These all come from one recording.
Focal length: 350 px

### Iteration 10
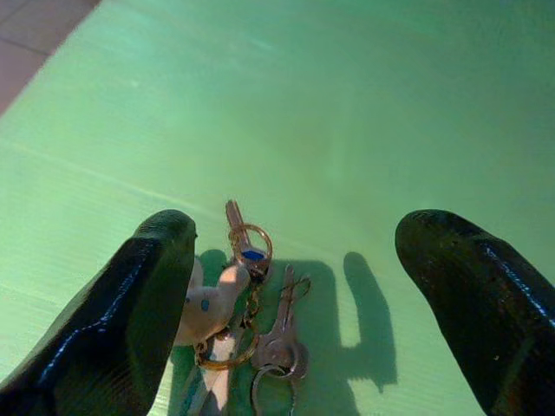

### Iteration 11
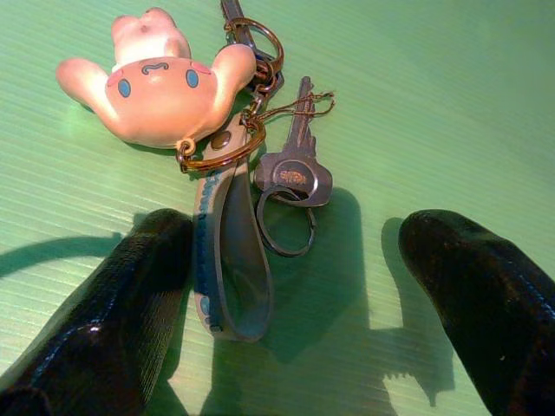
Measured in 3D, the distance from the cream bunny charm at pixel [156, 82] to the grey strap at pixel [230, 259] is 5.4 cm.
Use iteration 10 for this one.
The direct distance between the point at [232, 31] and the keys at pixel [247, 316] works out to 18.6 cm.
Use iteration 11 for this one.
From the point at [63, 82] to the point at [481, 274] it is 12.1 cm.
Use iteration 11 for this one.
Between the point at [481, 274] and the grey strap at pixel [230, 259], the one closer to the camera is the point at [481, 274].
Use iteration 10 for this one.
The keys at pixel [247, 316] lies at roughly 14.5 cm from the camera.
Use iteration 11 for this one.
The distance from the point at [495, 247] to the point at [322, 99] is 8.6 cm.
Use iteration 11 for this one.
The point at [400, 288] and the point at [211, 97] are 8.8 cm apart.
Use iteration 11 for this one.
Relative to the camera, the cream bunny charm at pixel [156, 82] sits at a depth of 9.7 cm.
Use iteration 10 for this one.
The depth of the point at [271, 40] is 23.9 cm.
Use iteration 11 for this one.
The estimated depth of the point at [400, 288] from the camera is 11.9 cm.
